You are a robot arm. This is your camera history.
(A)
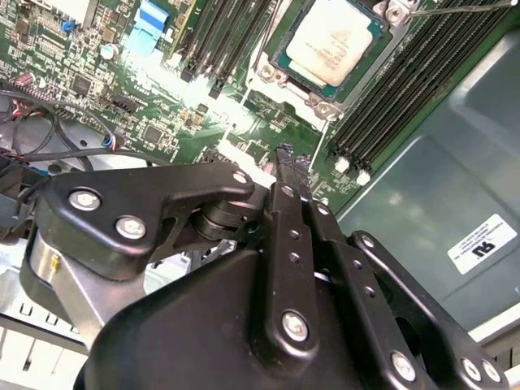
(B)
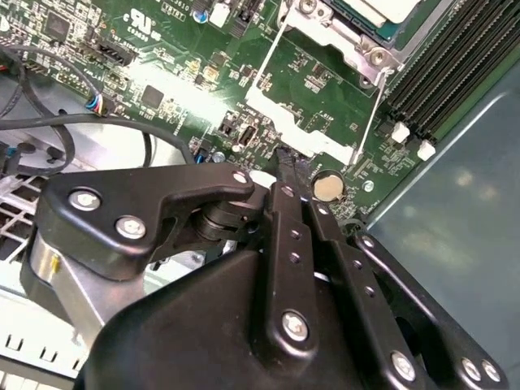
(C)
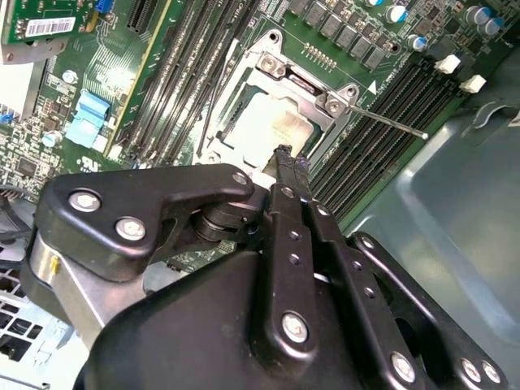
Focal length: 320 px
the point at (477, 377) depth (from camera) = 77 millimeters.
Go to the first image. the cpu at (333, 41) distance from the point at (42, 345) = 524 millimeters.
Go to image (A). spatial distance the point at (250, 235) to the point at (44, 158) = 203 millimeters.
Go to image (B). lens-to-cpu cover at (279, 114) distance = 192 millimeters.
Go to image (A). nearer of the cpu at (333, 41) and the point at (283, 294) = The point at (283, 294).
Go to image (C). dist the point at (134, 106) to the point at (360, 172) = 148 millimeters.
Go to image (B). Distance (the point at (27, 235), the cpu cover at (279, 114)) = 156 millimeters.
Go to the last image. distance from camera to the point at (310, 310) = 69 millimeters.
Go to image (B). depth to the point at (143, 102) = 190 millimeters.
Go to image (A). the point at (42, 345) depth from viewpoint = 445 millimeters.
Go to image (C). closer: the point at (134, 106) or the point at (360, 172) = The point at (134, 106).
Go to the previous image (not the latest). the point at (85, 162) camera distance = 227 millimeters.
